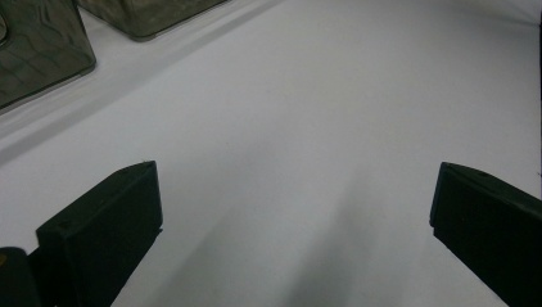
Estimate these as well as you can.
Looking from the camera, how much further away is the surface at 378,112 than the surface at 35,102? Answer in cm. around 3.8 centimetres
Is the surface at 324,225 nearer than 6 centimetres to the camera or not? no
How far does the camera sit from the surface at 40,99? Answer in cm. around 15.6 centimetres
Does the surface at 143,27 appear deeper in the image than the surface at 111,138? yes
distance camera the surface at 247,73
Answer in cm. around 19.7 centimetres
